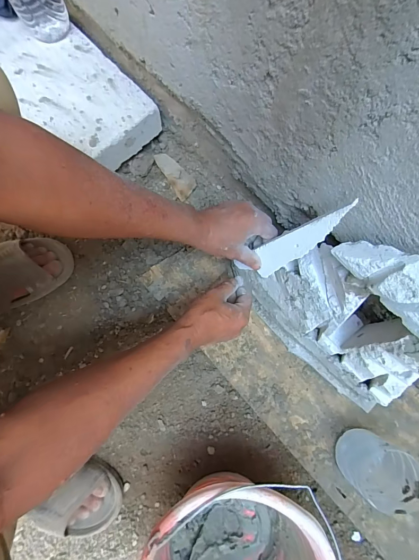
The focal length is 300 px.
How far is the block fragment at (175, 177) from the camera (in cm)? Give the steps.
Endpoints: (156, 154), (186, 200)
True size ~ 11.6 cm
Size in pixels = sqrt((186 - 156)**2 + (200 - 154)**2) = 55 px
Depth = focal length * true size / size in pixels = 300 * 11.6 / 55 = 63.3 cm
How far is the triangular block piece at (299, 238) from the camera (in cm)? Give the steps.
Endpoints: (259, 257), (358, 200)
True size ~ 15.8 cm
Size in pixels = sqrt((358 - 259)**2 + (257 - 200)**2) = 114 px
Depth = focal length * true size / size in pixels = 300 * 15.8 / 114 = 41.6 cm
